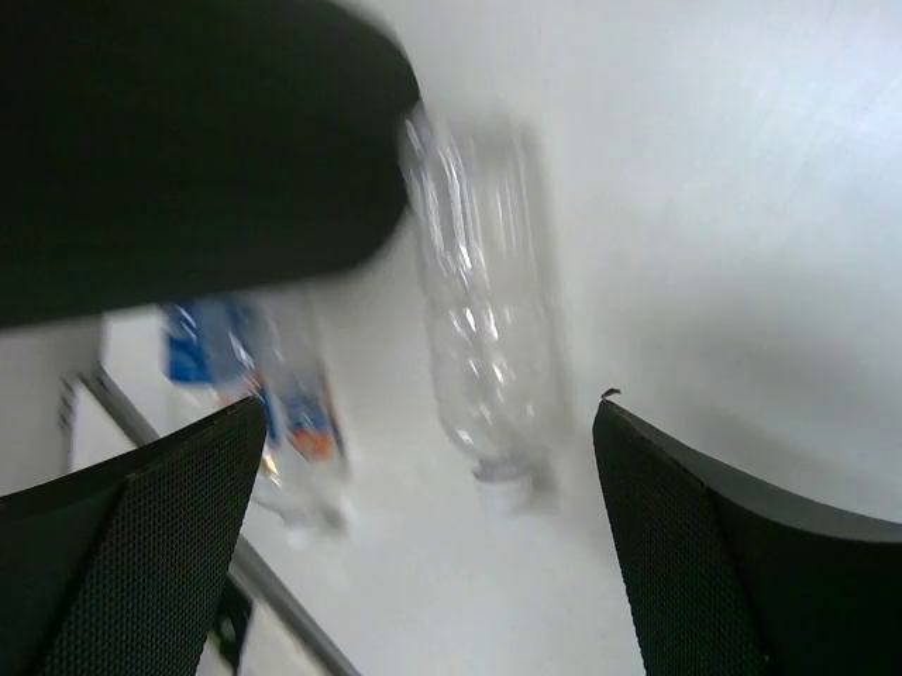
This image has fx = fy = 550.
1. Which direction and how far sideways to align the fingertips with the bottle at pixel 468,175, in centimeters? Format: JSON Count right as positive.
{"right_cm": 1.5}
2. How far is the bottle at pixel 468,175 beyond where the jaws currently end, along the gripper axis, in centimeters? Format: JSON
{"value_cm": 19.9}
